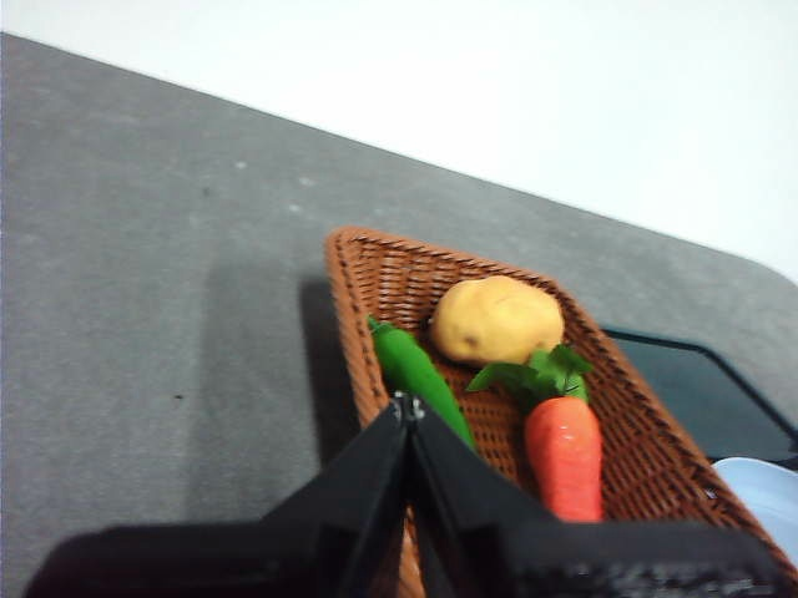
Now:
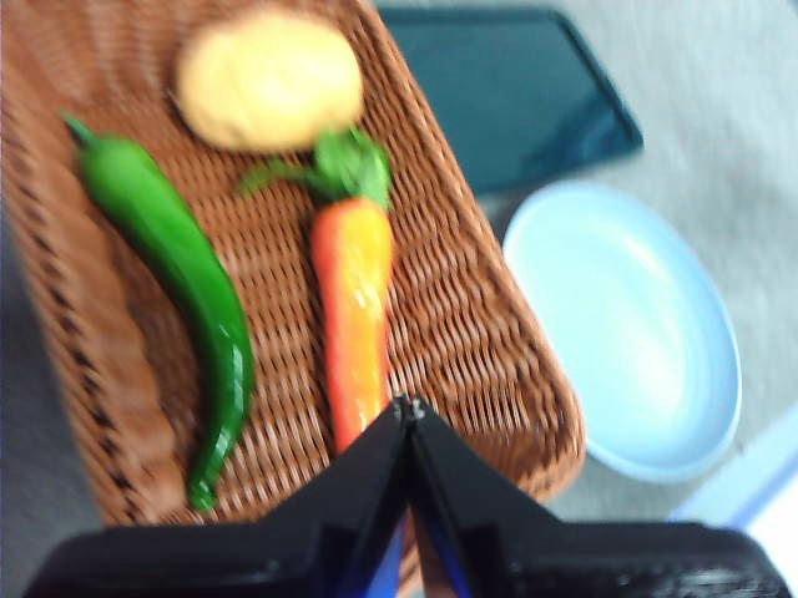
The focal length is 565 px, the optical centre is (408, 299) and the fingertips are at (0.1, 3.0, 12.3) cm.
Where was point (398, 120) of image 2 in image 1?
[592, 358]
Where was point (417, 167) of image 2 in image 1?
[612, 391]
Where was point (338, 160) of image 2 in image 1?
[549, 367]
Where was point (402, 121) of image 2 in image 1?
[595, 358]
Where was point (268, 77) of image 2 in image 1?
[504, 305]
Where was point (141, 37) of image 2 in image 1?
[411, 285]
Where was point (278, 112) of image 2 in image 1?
[507, 330]
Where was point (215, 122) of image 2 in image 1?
[460, 333]
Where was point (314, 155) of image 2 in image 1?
[530, 365]
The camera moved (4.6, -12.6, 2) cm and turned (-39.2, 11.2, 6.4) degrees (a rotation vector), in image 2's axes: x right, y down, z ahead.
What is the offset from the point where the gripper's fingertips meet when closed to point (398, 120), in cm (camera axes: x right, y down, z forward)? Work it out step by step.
Match in image 1: (592, 358)
Lens distortion: small
Without the rotation = (592, 358) rotated by (39.2, -11.2, -6.4) degrees = (477, -84)
Shift in y = -84 - 120 = -204 px
Pixels from centre = -84 - 299 = -383 px
Depth = (focal length * move down - pixels from centre * move ahead) / shift = (565 * (-12.6) - (-383) * 2) / (-204) = (-7119 - (-766)) / (-204) = -6353 / (-204) = 31.1 cm
Right of the camera = (x - centre x) * depth / focal length = (398 - 408) * 31.1 / 565 = -0.6 cm
Down from the camera = (y - centre y) * depth / focal length = (120 - 299) * 31.1 / 565 = -9.9 cm
Offset = (right, down, depth) - fingertips = (-0.6, -9.9, 31.1) - (0.1, 3.0, 12.3) = (-0.7, -12.9, 18.8) cm
Is that point where the fingertips would close? no
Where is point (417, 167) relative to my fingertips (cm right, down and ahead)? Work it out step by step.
Match in image 1: (612, 391)
Lens distortion: small
Without the rotation = (612, 391) rotated by (39.2, -11.2, -6.4) degrees = (496, -42)
Shift in y = -42 - 167 = -209 px
Pixels from centre = -42 - 299 = -341 px
Depth = (focal length * move down - pixels from centre * move ahead) / shift = (565 * (-12.6) - (-341) * 2) / (-209) = (-7119 - (-682)) / (-209) = -6437 / (-209) = 30.8 cm
Right of the camera = (x - centre x) * depth / focal length = (417 - 408) * 30.8 / 565 = 0.5 cm
Down from the camera = (y - centre y) * depth / focal length = (167 - 299) * 30.8 / 565 = -7.2 cm
Offset = (right, down, depth) - fingertips = (0.5, -7.2, 30.8) - (0.1, 3.0, 12.3) = (0.4, -10.2, 18.5) cm
Is that point where the fingertips would close? no
